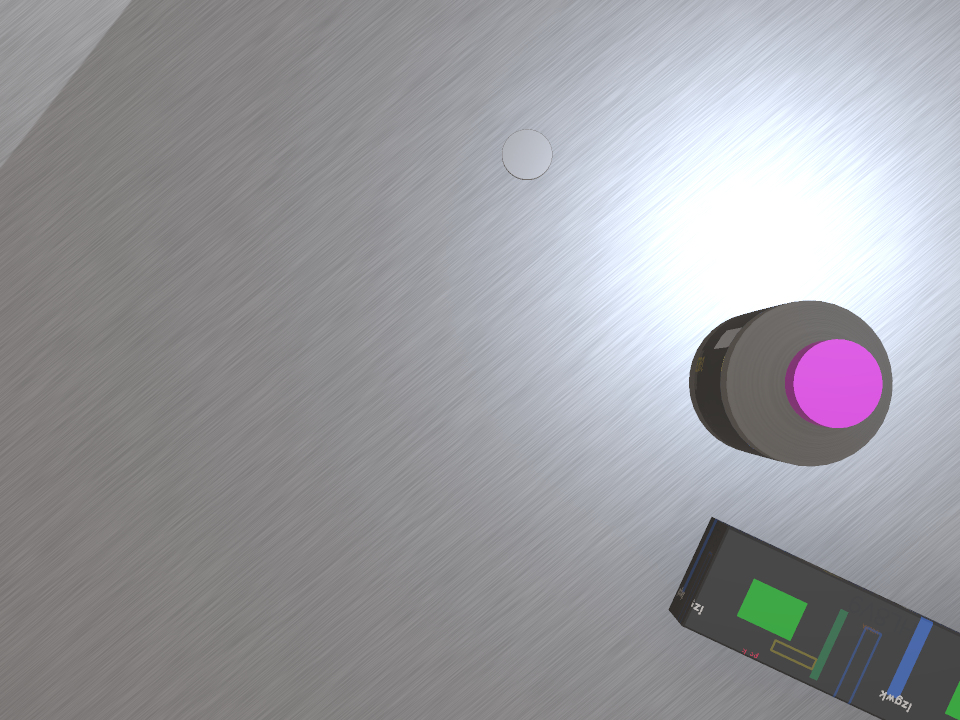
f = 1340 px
Operator: From the viewpoint of this shot, is the coin near x=527, y=154 under 50 inches away?
Robot: yes
Operator: Of the bottle near x=793, y=383 and the point at x=922, y=715, which lies nearer to the camera?
Robot: The bottle near x=793, y=383, it seems.
Operator: Would you say the point at x=114, y=127 or the point at x=749, y=398 is farther from the camera?
Robot: The point at x=114, y=127 is deeper.
Operator: I want to know how far the point at x=482, y=412 is from the camera. Report lengths in inches.
Robot: I'd say 22.7 inches.
Operator: How far into the scene is the point at x=783, y=604, counting from the camera in inches?
Robot: The camera is 21.1 inches from the point at x=783, y=604.
